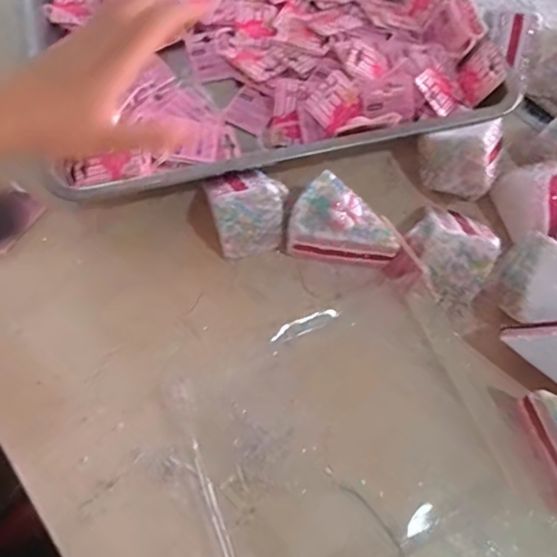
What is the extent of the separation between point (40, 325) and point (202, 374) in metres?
0.136

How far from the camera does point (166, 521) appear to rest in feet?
1.205

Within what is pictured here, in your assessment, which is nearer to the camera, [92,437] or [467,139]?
[92,437]

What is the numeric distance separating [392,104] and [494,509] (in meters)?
0.339

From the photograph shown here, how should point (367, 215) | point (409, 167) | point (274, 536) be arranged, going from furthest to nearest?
point (409, 167), point (367, 215), point (274, 536)

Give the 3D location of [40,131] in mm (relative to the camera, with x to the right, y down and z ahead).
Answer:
(-142, -88, 301)

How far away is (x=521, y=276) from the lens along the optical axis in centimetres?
40.4

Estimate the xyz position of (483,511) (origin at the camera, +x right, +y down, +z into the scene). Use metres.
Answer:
(0.146, 0.165, 0.387)

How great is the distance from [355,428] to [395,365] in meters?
0.058

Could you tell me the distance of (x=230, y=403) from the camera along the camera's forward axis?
1.309 ft

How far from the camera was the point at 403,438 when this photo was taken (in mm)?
402

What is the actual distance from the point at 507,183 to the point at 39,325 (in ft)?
1.342

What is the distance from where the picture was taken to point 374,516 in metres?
0.381

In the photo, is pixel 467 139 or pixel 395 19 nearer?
pixel 467 139

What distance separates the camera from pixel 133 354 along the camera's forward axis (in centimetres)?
41.2

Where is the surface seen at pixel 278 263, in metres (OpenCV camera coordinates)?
(0.000, -0.014, 0.445)

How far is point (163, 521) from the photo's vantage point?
0.367 m

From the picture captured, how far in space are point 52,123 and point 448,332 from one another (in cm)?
33.3

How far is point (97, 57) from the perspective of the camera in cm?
30.1

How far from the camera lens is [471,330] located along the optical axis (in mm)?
437

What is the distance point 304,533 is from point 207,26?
47.8cm

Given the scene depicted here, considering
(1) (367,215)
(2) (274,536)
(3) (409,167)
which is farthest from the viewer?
(3) (409,167)

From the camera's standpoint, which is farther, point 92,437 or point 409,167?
point 409,167
